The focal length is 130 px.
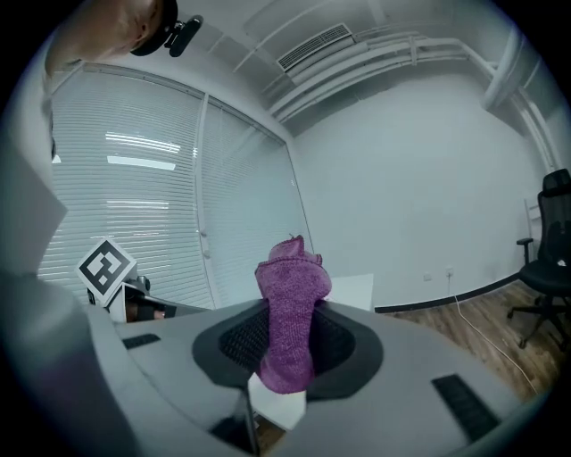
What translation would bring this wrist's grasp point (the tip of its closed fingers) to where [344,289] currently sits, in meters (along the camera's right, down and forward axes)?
(0.292, 0.257, 0.516)

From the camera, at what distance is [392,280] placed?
116.8 centimetres

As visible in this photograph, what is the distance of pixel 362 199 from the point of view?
1303 millimetres

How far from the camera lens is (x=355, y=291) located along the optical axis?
0.565 meters

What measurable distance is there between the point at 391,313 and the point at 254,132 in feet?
8.166

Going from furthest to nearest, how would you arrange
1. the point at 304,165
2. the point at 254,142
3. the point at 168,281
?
the point at 304,165 → the point at 254,142 → the point at 168,281

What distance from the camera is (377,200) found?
4.033ft

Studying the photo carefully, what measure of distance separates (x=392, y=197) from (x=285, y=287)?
1539mm

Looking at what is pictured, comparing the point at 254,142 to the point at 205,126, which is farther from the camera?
the point at 254,142

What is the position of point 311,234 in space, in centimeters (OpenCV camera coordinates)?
(27.0, 6.7, 154.5)

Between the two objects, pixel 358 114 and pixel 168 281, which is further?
pixel 358 114

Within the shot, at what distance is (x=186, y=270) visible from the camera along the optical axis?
0.517m

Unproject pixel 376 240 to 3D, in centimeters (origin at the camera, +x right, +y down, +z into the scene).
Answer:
(89.8, 12.4, 124.4)

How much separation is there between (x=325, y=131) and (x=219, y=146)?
139.2 cm

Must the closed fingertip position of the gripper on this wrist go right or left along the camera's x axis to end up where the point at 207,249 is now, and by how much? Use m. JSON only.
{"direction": "left", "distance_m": 0.395}

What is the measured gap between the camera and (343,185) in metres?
1.402

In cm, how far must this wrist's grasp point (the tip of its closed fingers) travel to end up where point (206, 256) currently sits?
63.5

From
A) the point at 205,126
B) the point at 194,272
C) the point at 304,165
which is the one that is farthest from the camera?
the point at 304,165

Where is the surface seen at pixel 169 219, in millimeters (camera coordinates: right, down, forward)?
(-551, -44, 510)

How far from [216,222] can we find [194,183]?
25.4 cm

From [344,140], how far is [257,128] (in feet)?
3.372

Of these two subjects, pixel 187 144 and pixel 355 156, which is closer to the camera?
pixel 187 144

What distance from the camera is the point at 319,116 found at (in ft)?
5.163

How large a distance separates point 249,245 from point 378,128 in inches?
72.10

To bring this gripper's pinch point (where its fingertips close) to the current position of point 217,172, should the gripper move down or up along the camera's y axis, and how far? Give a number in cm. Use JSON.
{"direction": "up", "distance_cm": 41.5}

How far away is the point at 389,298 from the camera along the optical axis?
1.174m

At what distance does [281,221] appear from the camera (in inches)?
46.83
